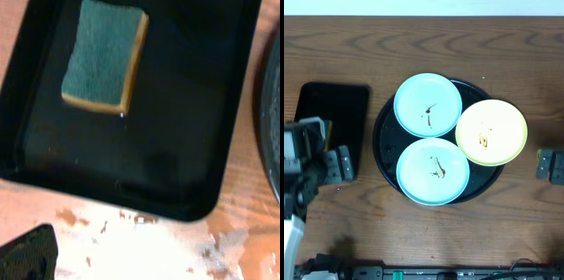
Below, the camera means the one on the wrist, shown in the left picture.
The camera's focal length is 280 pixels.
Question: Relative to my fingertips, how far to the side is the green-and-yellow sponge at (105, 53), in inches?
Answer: For the green-and-yellow sponge at (105, 53): 2.4 inches left.

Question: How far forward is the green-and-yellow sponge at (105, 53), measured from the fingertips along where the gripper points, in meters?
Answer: That'd be 0.170 meters.

